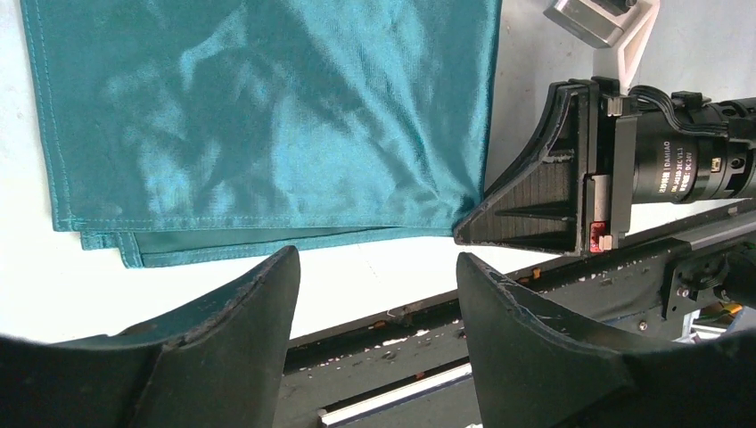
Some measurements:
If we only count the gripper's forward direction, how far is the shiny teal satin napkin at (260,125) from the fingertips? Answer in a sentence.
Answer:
The along-axis distance from the fingertips to the shiny teal satin napkin at (260,125) works out to 10.2 centimeters.
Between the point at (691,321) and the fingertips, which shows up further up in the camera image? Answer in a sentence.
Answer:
The fingertips are further up in the camera image.
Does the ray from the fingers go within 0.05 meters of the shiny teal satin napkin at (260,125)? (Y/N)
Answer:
N
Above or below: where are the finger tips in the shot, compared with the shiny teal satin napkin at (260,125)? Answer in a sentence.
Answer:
The finger tips appear below the shiny teal satin napkin at (260,125) in the shot.
